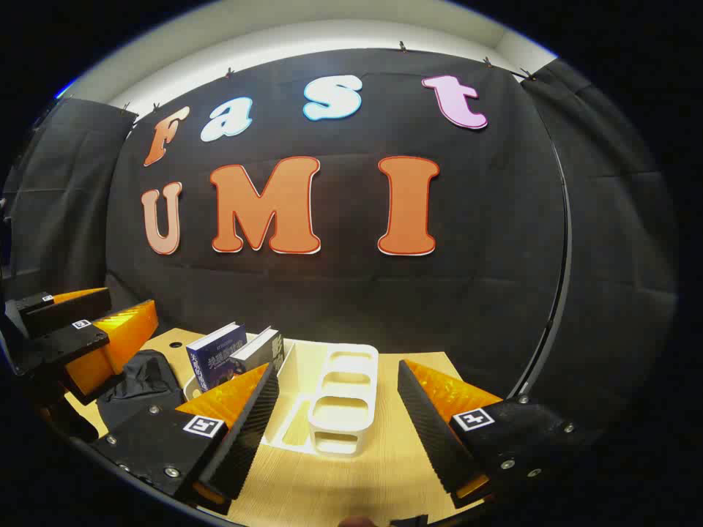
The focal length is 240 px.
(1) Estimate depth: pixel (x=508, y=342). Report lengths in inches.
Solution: 26.0 inches.
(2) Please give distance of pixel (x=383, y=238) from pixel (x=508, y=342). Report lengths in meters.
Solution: 0.614 meters.
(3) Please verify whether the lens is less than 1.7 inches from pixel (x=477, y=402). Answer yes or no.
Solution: No.
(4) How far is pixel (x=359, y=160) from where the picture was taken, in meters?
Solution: 0.589 meters.
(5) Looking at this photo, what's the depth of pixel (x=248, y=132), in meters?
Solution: 0.603 meters.
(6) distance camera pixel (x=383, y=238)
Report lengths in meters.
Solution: 0.637 meters.
